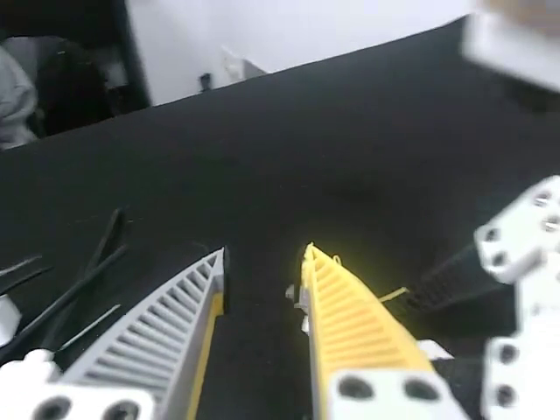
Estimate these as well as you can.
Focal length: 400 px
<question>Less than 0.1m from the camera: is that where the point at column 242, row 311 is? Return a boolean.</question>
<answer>False</answer>
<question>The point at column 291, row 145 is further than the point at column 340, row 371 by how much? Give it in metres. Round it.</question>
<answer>0.36</answer>
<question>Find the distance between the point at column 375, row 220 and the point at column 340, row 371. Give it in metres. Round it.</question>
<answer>0.26</answer>
